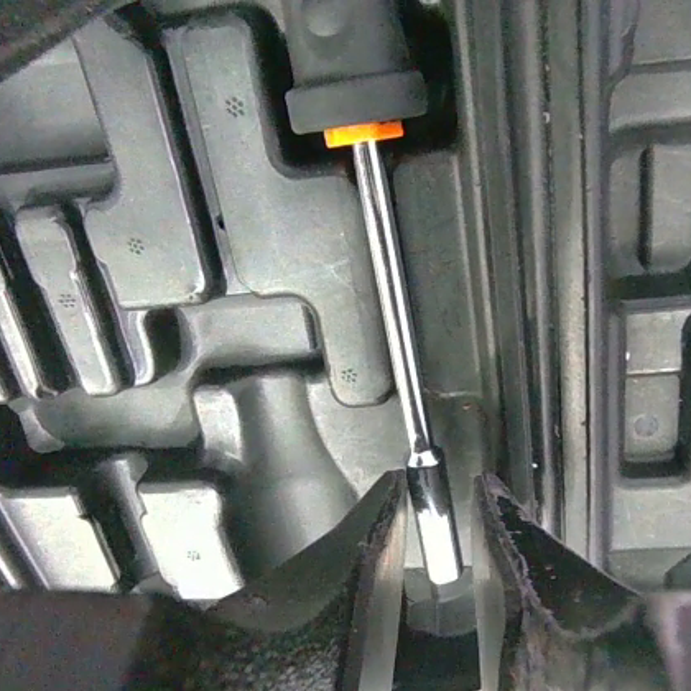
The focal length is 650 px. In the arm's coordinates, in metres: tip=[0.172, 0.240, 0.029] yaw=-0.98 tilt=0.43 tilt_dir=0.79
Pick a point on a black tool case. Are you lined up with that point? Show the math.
Black tool case: at (678, 213)
Going straight down, the gripper lands at: (438, 482)
Offset right in the picture ≈ 0.051 m
Offset up in the picture ≈ 0.058 m
Picture right, in the arm's axes = (cos(yaw), sin(yaw)) = (cos(-0.98), sin(-0.98)) = (0.557, -0.830)
Picture up, in the arm's axes = (-sin(yaw), cos(yaw)) = (0.830, 0.557)
Move = offset right × picture right + offset up × picture up = 0.051 × (0.557, -0.830) + 0.058 × (0.830, 0.557) = (0.077, -0.010) m
New position = tip + move = (0.172, 0.240) + (0.077, -0.010) = (0.249, 0.230) m
Distance to move = √(0.077² + (-0.010)²) = 0.078 m
Lined up (within 0.02 m)? 0.078 ≥ 0.02, so no
